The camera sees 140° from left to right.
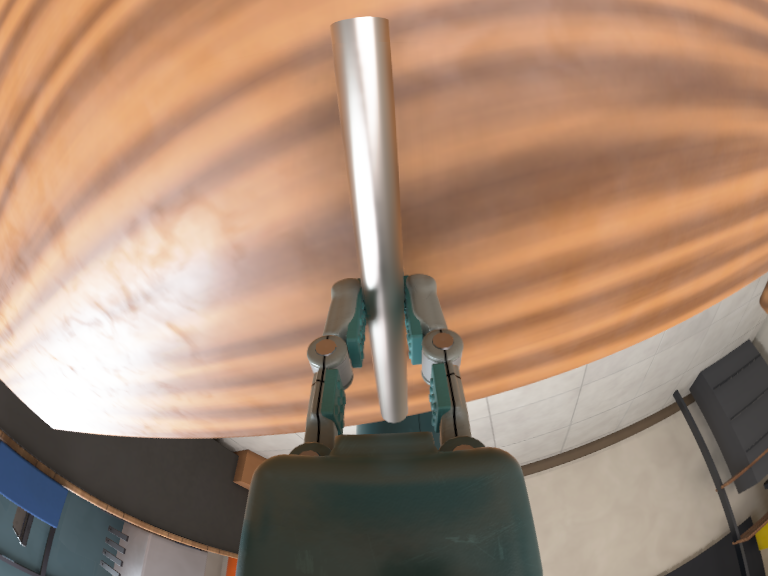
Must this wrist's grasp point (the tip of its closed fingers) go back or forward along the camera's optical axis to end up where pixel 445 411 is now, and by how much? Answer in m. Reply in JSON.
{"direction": "back", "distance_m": 0.043}

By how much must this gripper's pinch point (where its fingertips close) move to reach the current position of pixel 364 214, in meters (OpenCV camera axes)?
(-0.006, -0.030, -0.028)

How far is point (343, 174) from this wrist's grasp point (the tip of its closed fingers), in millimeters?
57

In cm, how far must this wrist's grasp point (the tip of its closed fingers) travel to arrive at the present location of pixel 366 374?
9.6

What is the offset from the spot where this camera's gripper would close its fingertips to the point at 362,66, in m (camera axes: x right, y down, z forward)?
(-0.006, -0.064, -0.054)

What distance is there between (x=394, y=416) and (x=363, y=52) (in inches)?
6.39

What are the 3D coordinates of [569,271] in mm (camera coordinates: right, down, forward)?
(102, -9, 152)

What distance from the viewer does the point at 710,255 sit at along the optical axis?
143 mm

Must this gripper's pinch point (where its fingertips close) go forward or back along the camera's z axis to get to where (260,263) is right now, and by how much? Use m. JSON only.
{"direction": "forward", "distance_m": 0.027}

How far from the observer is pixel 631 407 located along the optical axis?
1.911 m

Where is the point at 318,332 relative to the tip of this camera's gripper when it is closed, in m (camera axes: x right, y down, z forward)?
(-0.038, 0.017, 0.057)

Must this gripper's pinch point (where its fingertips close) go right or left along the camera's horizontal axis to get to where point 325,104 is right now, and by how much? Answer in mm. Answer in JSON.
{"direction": "left", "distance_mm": 22}

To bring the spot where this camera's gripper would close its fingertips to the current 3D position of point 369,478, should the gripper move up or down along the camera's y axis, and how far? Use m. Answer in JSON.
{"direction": "down", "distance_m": 0.027}

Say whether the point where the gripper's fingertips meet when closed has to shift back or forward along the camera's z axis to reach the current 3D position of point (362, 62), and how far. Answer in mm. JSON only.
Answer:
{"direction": "back", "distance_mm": 55}

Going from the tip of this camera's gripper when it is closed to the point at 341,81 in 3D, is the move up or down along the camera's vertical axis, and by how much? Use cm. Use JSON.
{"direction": "up", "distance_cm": 6.3}

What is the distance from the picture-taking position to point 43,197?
0.108 meters

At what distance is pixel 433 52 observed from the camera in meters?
0.091

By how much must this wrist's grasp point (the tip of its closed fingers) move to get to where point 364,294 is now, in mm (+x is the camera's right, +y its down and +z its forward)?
(-7, -6, -5)
